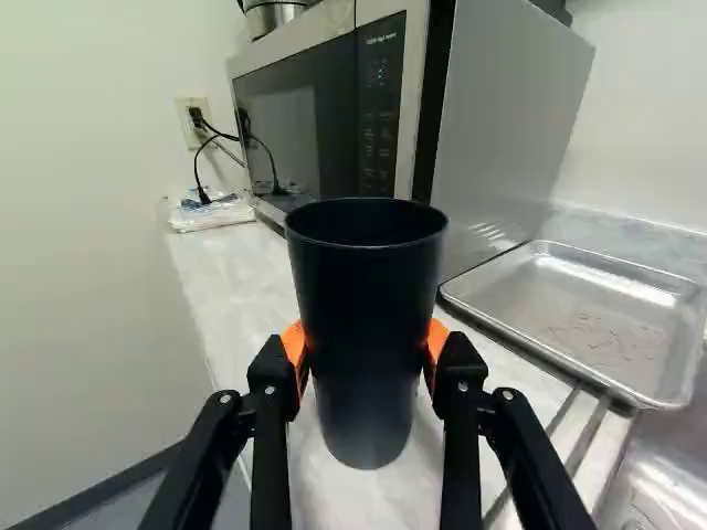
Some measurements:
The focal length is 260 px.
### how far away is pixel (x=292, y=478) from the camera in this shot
Looks like 7.1 in.

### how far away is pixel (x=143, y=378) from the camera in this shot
Looks like 32.0 in.

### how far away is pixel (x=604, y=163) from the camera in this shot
Looks like 17.5 in.

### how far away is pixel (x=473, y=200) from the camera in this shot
Looks like 12.3 in.

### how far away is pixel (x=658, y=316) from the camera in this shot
Looks like 13.1 in.

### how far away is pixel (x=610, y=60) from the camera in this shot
Looks like 15.7 in.

